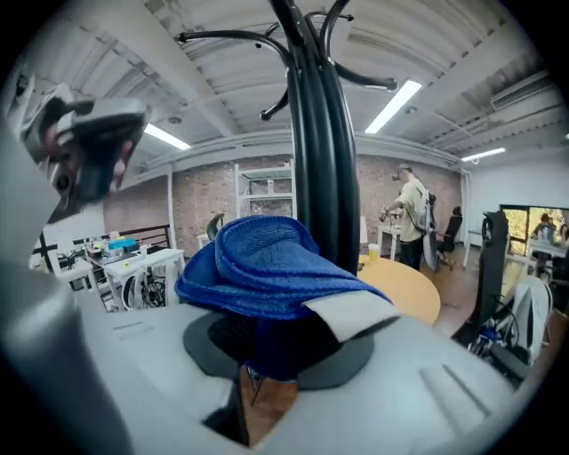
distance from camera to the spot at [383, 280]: 25.9 inches.
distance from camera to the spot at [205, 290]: 2.8 inches.
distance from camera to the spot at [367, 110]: 64.4 inches.
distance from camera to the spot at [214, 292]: 2.8 inches.
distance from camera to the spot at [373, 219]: 96.5 inches.
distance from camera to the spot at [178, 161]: 102.7 inches.
